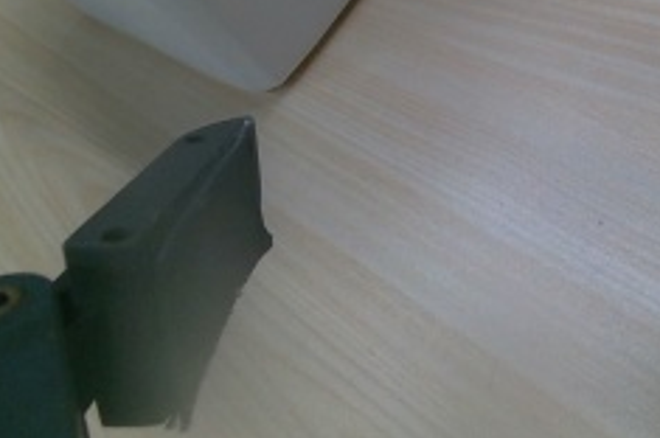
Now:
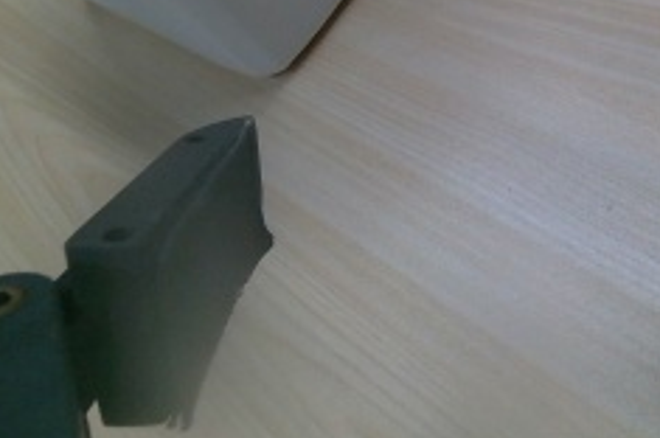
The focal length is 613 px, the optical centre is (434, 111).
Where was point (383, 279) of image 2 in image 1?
[377, 293]
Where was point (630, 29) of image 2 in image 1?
[621, 45]
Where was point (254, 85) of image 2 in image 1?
[250, 100]
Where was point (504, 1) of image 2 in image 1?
[497, 17]
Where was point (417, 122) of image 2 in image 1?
[411, 136]
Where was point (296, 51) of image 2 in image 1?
[292, 67]
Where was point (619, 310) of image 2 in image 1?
[610, 324]
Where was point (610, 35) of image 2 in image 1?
[602, 51]
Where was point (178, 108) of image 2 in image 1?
[175, 122]
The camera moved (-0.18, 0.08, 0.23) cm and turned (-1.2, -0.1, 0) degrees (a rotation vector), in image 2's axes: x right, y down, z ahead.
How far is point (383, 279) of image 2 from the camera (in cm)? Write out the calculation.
Match in image 1: (377, 293)
Lens distortion: small
With the camera's turn undone = (377, 293) rotated by (1.2, 0.1, 0) degrees = (378, 279)
Disparity in x = 378 − 383 = -5 px, too small to triangulate
Depth by eye ≈ 18.2 cm
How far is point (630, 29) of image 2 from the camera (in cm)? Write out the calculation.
Match in image 1: (621, 45)
Lens distortion: small
With the camera's turn undone = (621, 45) rotated by (1.2, 0.1, 0) degrees = (623, 32)
Disparity in x = 623 − 630 = -7 px, too small to triangulate
Depth by eye ≈ 19.6 cm
